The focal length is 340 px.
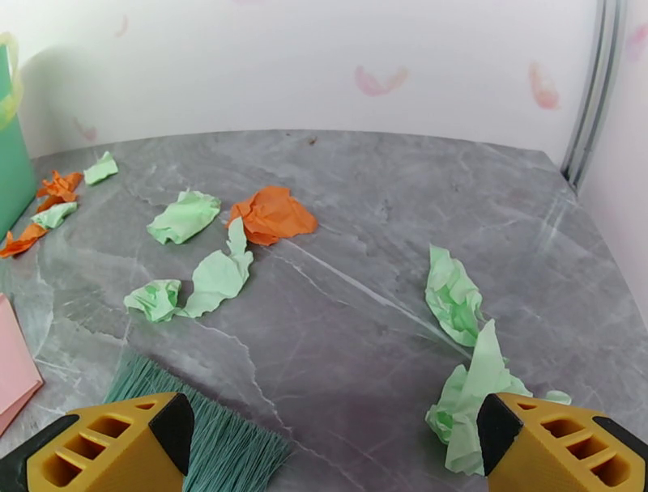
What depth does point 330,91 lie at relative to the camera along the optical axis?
39.9 cm

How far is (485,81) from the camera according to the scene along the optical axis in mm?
363

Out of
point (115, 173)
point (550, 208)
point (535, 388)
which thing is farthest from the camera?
point (115, 173)

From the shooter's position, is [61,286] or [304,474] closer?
[304,474]

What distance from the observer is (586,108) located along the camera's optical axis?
1.106ft

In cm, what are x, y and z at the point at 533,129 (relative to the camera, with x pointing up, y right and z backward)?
(16.5, 28.1, -39.5)

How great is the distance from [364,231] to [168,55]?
0.358 meters

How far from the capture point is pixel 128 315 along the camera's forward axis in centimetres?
22.3

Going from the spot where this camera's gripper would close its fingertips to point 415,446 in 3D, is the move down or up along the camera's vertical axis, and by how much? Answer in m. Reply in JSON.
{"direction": "down", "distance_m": 0.062}

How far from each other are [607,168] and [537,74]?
15.8 cm

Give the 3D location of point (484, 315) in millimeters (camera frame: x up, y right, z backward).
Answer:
(-50, 109, -224)

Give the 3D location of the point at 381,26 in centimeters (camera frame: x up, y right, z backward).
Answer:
(25.8, 5.7, -33.4)

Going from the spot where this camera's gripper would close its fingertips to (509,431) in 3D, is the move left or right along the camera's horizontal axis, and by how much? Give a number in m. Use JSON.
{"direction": "right", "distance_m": 0.045}

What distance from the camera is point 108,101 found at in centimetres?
40.8

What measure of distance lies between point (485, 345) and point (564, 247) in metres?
0.193

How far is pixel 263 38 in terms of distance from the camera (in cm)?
35.3

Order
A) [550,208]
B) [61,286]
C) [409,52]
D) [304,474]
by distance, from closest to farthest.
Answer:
[304,474], [61,286], [550,208], [409,52]

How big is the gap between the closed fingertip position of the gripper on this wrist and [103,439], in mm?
67

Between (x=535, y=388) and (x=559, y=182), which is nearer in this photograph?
(x=535, y=388)

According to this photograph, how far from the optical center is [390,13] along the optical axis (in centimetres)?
32.1

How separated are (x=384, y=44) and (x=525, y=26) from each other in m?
0.189

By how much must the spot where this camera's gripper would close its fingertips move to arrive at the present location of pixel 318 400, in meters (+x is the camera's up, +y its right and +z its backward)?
(-0.040, -0.011, -0.094)

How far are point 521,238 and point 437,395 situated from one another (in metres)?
0.178

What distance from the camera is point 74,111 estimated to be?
41.3cm

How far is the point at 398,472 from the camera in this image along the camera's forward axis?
150 millimetres

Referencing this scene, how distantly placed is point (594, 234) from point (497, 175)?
0.137 meters

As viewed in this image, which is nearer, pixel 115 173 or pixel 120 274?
pixel 120 274
